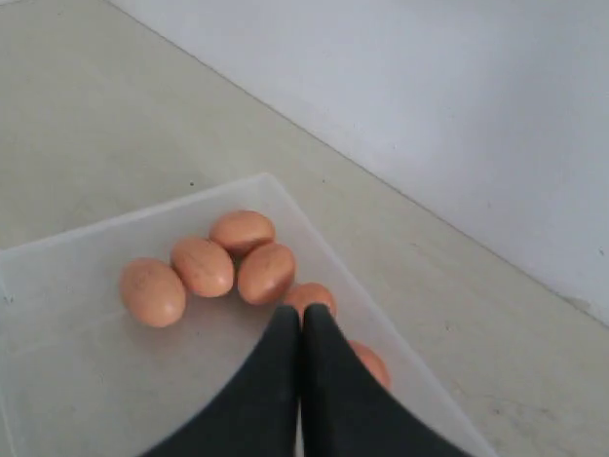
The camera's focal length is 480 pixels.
- What depth would a depth sensor at the camera report for the surface at (453, 99)? Answer in cm. No need to be exact.
- The depth is 43 cm.
- Give me the range from the camera to the surface at (193, 172). Answer in cm. No need to be exact.
- About 51 cm.
- Say the depth of the surface at (443, 209). Answer in cm. No need to be exact.
- It's roughly 50 cm from the lens.
- quick check: the surface at (218, 283) or the surface at (186, 448) closer to cam?
- I'd say the surface at (186, 448).
- what depth is the surface at (477, 19) at
Answer in cm. No need to be exact.
- Its depth is about 37 cm.
